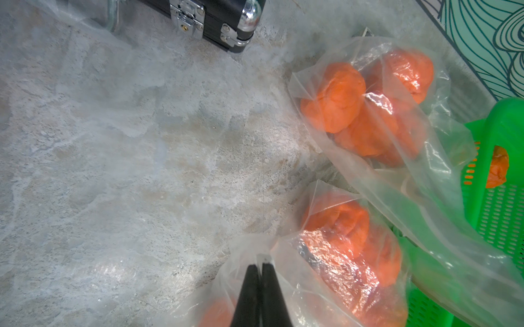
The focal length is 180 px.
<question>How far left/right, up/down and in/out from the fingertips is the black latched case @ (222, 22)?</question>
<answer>Left by 2.9 cm, then up by 11.9 cm, then forward by 11.8 cm</answer>
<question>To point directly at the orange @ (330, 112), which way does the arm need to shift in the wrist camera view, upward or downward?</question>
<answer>Up</answer>
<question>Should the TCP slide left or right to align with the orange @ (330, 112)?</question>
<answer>Right</answer>
